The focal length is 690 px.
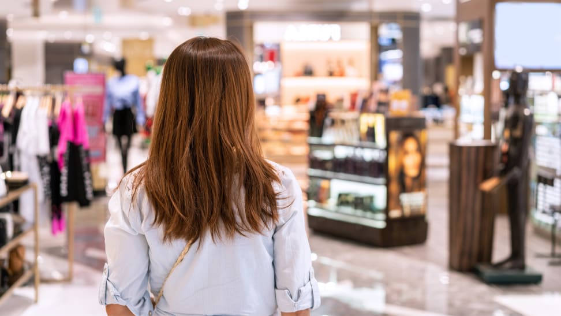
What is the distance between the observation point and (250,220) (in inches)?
55.9

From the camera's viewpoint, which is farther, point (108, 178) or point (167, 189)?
point (108, 178)

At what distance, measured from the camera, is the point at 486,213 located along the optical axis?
17.3 feet

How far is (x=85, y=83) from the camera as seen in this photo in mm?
8266

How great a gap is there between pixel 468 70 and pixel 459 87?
1506 centimetres

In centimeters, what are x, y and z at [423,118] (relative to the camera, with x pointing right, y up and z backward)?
(133, 37, -638)

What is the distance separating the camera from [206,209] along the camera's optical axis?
1.41 metres

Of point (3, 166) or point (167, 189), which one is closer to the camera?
point (167, 189)

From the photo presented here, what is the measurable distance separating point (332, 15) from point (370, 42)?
79 centimetres

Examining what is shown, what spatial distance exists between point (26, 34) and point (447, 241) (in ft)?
20.1

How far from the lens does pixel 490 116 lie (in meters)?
5.32

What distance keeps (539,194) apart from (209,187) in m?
6.18

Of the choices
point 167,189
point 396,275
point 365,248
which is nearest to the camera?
point 167,189

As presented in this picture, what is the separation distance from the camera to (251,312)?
1477 mm

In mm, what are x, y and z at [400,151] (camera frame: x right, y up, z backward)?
(1100, 64, -6293)

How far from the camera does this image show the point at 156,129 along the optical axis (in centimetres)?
144

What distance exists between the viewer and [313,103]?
7.27 meters

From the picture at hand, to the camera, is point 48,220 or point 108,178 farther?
point 108,178

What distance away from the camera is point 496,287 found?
504 cm

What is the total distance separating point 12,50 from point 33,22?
0.53 meters

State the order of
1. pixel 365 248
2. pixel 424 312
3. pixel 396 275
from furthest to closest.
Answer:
pixel 365 248
pixel 396 275
pixel 424 312

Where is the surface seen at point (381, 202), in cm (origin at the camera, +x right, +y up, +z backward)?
(94, -41, -636)

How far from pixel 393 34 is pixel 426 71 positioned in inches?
558
